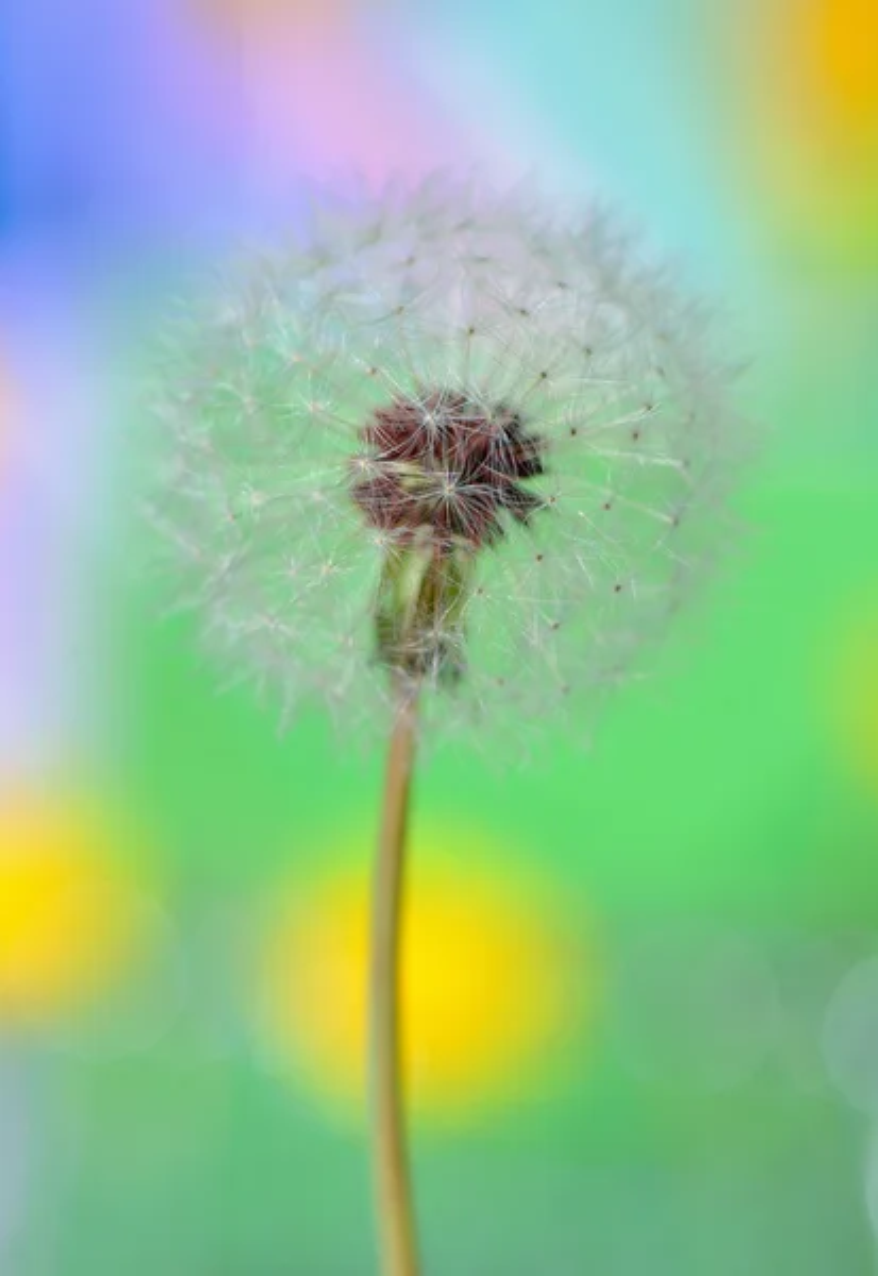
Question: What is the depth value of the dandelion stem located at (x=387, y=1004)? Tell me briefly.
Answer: The dandelion stem located at (x=387, y=1004) sits 15.3 cm from the camera.

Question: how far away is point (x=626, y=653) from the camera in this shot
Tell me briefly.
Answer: The camera sees point (x=626, y=653) at a depth of 16.9 cm.

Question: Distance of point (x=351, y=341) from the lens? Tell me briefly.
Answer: Point (x=351, y=341) appears at a camera distance of 16.3 cm.

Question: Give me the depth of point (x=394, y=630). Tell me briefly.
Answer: From the lens, point (x=394, y=630) is about 15.5 cm away.

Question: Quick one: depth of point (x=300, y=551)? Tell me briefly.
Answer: Point (x=300, y=551) sits 16.4 cm from the camera.

